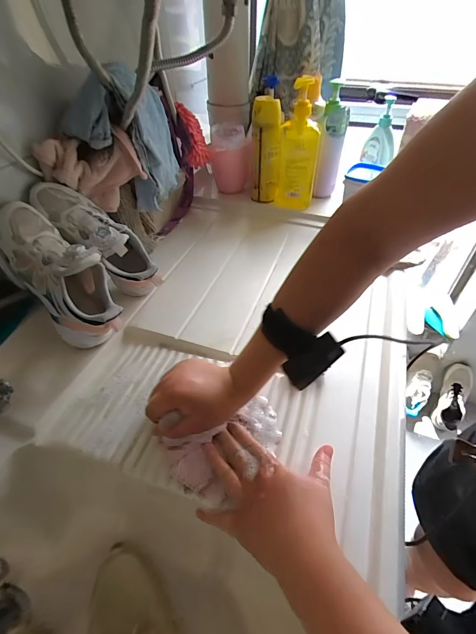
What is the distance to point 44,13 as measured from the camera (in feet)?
1.838

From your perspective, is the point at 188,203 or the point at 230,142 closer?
the point at 230,142

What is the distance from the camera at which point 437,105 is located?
3.069 ft

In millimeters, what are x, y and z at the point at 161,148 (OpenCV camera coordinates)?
(-137, -302, 594)

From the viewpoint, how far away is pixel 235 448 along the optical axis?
40.1 centimetres

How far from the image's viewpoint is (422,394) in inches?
51.81

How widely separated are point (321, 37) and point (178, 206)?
490 millimetres

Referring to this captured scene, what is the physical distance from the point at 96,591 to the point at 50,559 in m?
0.126

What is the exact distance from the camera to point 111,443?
0.436 meters

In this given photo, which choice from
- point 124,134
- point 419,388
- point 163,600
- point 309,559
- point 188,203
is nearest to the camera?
point 309,559

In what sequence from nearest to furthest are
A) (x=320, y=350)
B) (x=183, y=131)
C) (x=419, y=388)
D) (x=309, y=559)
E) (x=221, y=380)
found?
1. (x=309, y=559)
2. (x=320, y=350)
3. (x=221, y=380)
4. (x=183, y=131)
5. (x=419, y=388)

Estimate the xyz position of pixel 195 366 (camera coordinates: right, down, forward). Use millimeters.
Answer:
(-55, 66, 437)

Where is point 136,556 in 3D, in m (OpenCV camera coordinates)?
(-0.154, 0.363, 0.501)

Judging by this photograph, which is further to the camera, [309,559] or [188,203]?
[188,203]

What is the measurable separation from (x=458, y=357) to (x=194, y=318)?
3.960 feet

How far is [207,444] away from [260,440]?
0.223 feet

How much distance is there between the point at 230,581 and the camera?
49.6cm

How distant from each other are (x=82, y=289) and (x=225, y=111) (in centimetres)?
63.1

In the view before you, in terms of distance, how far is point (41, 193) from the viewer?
1.697 feet

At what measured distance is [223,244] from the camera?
0.755 meters

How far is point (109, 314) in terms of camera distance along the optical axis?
18.69 inches

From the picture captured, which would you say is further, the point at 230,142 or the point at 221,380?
the point at 230,142

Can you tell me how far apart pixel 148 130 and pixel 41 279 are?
30.3 cm
